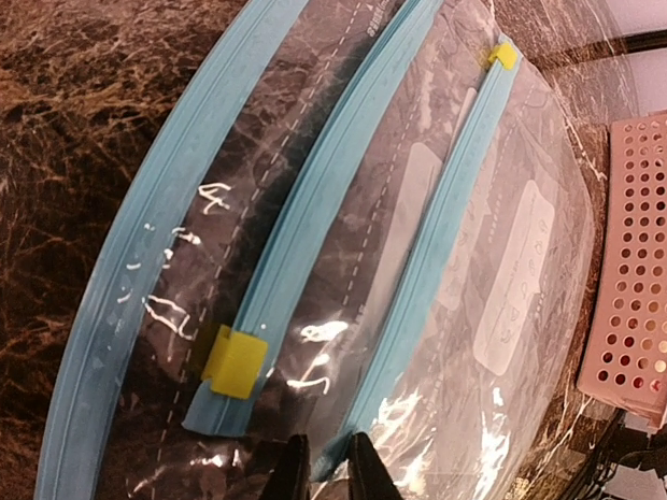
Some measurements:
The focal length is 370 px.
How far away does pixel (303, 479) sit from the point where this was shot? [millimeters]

70 millimeters from the camera.

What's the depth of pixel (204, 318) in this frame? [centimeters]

7.7 centimeters.

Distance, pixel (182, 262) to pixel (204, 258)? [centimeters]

That's roughly 0.5 centimeters.

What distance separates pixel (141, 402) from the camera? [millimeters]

68 millimeters, roughly.

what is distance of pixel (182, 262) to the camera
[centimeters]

About 7.3 centimeters from the camera.

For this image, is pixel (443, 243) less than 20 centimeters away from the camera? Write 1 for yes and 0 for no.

1

